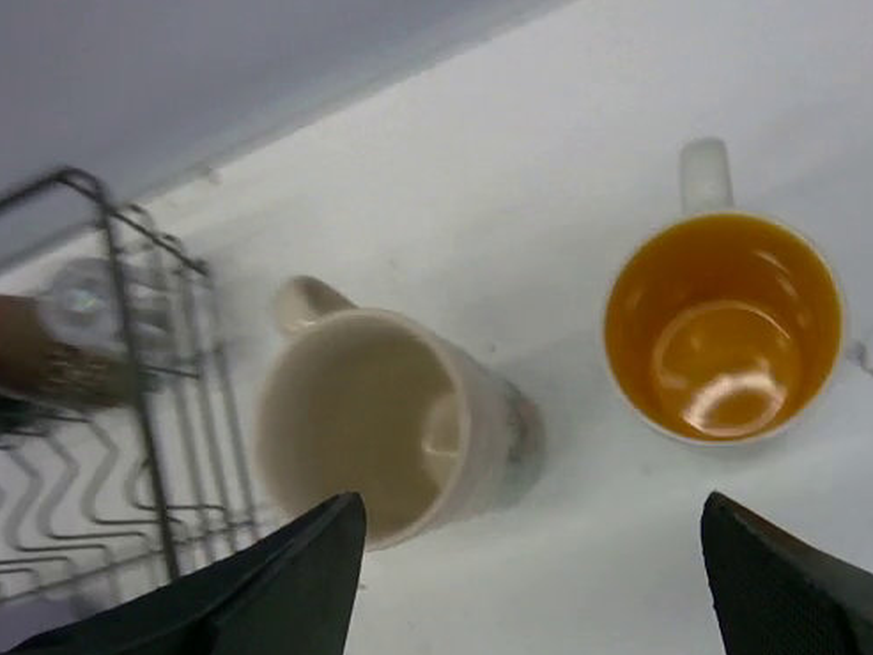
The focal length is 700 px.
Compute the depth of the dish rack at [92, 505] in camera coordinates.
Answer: 18 inches.
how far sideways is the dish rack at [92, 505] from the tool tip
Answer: It's 12 inches left.
